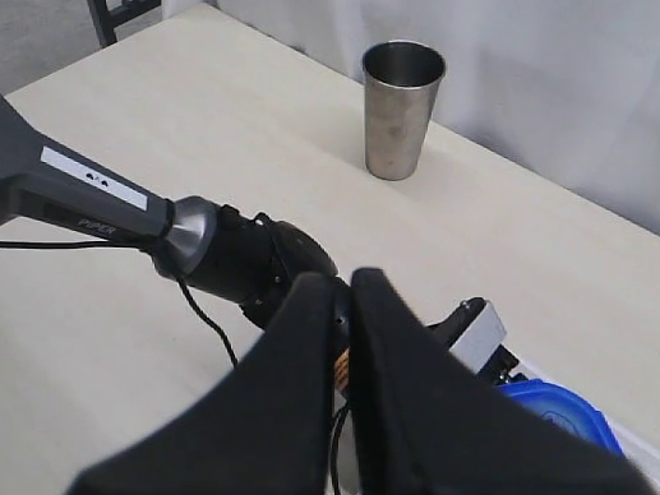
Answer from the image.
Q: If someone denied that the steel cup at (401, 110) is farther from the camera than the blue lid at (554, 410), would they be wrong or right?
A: Wrong
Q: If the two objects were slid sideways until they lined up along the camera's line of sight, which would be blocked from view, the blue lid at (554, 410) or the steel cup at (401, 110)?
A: The steel cup
